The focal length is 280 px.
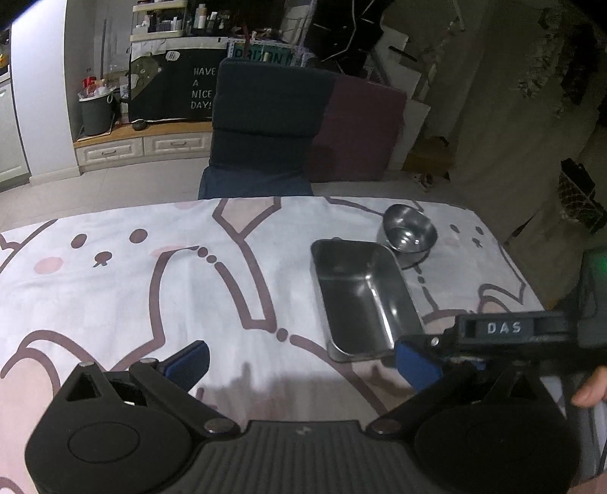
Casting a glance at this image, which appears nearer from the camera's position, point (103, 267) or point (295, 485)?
point (295, 485)

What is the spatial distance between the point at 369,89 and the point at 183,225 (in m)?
1.73

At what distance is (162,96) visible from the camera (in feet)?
4.51

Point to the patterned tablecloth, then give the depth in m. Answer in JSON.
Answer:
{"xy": [152, 289], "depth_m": 0.277}

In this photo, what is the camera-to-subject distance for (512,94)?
5.479 ft

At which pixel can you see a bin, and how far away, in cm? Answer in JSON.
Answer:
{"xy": [97, 112], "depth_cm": 121.0}

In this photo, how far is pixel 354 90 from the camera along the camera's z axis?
4.808 ft

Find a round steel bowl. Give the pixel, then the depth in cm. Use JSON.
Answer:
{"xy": [409, 230], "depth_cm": 42.6}

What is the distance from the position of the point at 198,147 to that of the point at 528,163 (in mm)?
2710

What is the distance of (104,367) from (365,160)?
210.3 cm

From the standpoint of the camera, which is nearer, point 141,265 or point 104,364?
point 104,364

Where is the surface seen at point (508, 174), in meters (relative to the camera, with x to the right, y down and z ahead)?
(1.907, -0.955, 1.987)

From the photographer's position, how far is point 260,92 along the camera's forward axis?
783 millimetres

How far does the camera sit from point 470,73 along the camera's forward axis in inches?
77.51

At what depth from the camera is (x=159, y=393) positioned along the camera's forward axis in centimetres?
7.3

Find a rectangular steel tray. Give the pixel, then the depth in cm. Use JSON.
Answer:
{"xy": [360, 300], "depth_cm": 33.4}

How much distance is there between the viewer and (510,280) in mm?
448

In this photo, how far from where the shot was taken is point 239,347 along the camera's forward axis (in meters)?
0.26

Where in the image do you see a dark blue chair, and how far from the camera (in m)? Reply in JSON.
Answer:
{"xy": [262, 125], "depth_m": 0.894}

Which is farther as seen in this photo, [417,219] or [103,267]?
[417,219]

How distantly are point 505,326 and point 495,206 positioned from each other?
276.4cm

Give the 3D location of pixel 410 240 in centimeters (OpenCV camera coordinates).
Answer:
(17.1, -5.9, 42.4)
